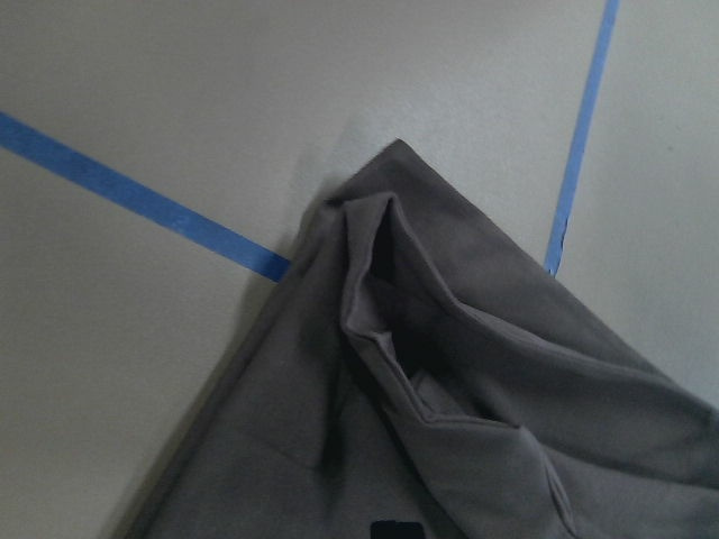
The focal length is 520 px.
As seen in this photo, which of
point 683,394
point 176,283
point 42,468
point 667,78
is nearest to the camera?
point 42,468

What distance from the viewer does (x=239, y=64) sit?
206 millimetres

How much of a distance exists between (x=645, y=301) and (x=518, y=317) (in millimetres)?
105

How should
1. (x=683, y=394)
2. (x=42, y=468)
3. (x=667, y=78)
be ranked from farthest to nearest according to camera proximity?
(x=667, y=78)
(x=683, y=394)
(x=42, y=468)

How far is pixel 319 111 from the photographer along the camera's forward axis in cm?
21.9

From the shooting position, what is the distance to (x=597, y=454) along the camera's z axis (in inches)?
10.07

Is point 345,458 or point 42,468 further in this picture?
point 345,458

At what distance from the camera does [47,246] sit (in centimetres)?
16.6

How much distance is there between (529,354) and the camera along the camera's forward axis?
232mm

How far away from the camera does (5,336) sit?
15.7 centimetres

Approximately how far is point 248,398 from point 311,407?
24 millimetres

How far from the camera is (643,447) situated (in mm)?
266

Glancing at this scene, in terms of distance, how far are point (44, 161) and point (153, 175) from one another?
33mm

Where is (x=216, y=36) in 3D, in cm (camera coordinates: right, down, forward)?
(-5.6, -9.2, 20.3)

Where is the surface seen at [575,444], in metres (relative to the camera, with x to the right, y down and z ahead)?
(0.103, 0.082, 0.250)

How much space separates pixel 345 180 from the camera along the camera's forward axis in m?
0.220

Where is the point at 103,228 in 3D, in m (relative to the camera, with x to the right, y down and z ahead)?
(-0.086, -0.015, 0.175)

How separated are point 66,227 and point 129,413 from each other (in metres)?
0.064

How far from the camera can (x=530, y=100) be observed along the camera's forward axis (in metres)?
0.280

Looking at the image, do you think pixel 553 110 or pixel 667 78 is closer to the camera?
pixel 553 110

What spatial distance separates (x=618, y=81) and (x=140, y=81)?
275 millimetres

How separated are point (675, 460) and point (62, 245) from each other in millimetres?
302
